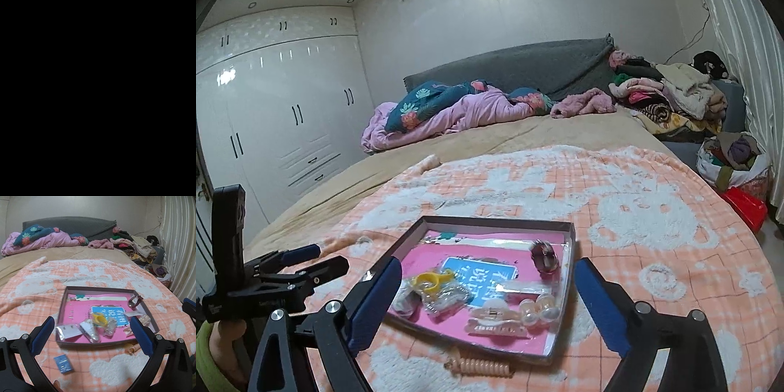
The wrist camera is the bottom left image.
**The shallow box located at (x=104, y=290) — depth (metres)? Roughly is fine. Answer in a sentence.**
Relative to the camera, the shallow box located at (x=104, y=290) sits at a depth of 0.39 m.

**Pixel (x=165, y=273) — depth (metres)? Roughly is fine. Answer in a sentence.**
Relative to the camera, pixel (x=165, y=273) sits at a depth of 1.29 m.

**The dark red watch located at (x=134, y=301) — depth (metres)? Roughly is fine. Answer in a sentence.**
Relative to the camera, the dark red watch located at (x=134, y=301) sits at a depth of 0.37 m.

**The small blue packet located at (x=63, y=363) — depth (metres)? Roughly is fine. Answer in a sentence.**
Relative to the camera, the small blue packet located at (x=63, y=363) sits at a depth of 0.15 m.

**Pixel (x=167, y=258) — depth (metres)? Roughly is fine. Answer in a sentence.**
Relative to the camera, pixel (x=167, y=258) sits at a depth of 1.39 m.

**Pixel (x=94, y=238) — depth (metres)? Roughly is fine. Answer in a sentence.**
Relative to the camera, pixel (x=94, y=238) sits at a depth of 1.72 m.

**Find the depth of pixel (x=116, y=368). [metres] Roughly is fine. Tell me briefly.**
Pixel (x=116, y=368) is at a depth of 0.18 m.

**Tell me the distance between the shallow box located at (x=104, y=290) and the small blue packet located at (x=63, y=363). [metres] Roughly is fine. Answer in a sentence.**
The segment joining the shallow box located at (x=104, y=290) and the small blue packet located at (x=63, y=363) has a length of 0.31 m.

